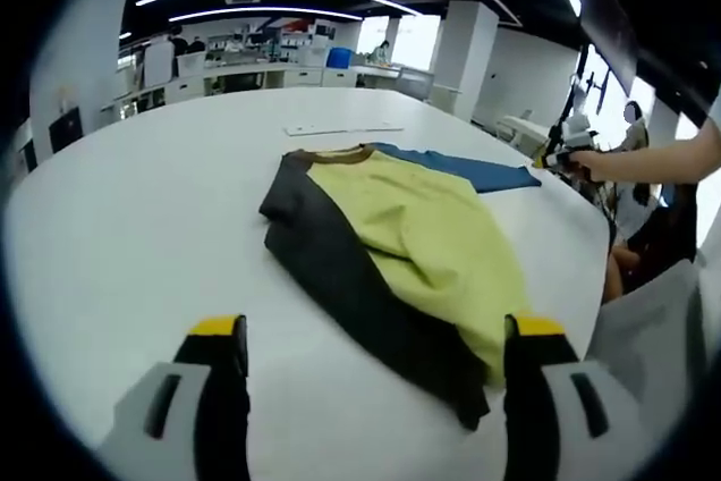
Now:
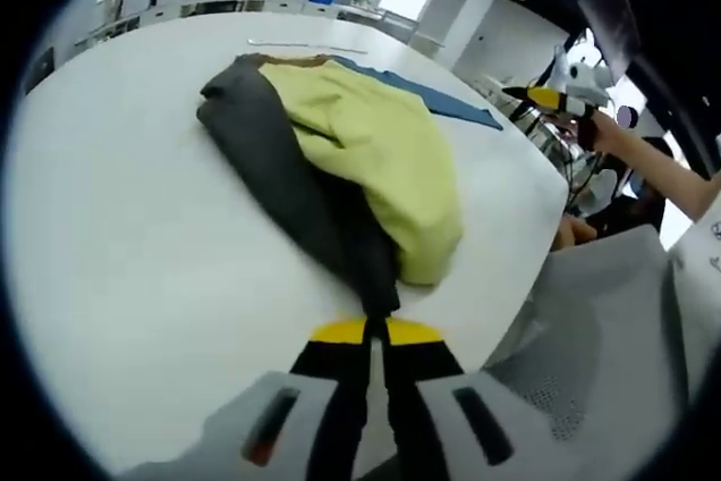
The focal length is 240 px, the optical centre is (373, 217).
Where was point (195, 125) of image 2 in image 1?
[265, 254]
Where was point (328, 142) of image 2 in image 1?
[405, 267]
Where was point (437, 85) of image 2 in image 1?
[473, 153]
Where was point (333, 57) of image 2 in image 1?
[376, 145]
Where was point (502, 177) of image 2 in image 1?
[552, 246]
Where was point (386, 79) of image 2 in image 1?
[430, 163]
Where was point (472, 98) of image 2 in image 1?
[505, 156]
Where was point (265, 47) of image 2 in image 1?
[305, 137]
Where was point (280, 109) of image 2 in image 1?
[351, 234]
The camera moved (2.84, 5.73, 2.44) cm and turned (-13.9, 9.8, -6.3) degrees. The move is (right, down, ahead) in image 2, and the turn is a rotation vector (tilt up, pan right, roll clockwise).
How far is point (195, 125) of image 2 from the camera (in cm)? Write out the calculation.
In image 1: (265, 254)
Lens distortion: too large to triangulate
Estimated depth ≈ 16.7 cm
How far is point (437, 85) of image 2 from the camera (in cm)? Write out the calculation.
In image 1: (473, 153)
Lens distortion: too large to triangulate
Estimated depth ≈ 52.9 cm
